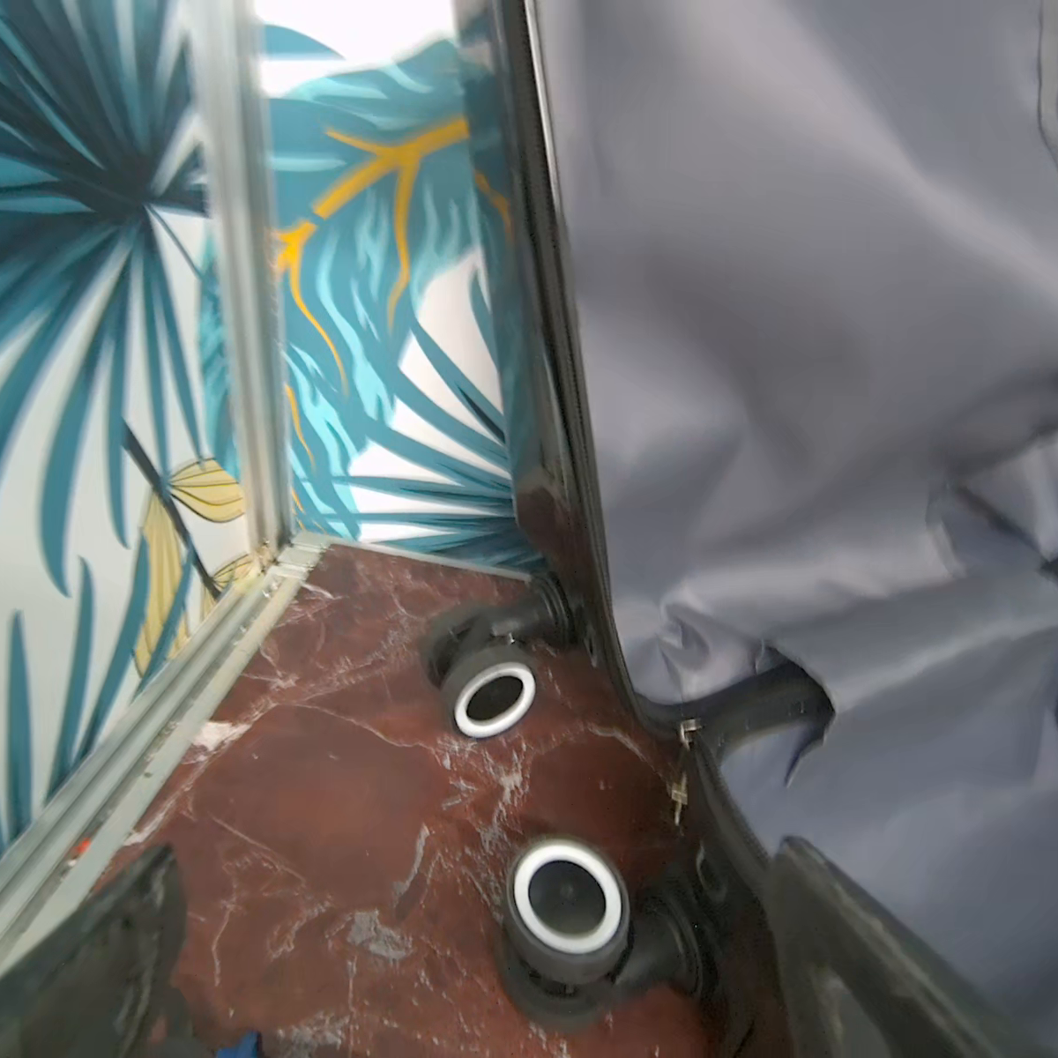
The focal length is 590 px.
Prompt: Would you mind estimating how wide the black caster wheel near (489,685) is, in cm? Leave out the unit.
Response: 5.0

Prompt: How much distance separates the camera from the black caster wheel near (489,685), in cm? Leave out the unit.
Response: 30.7

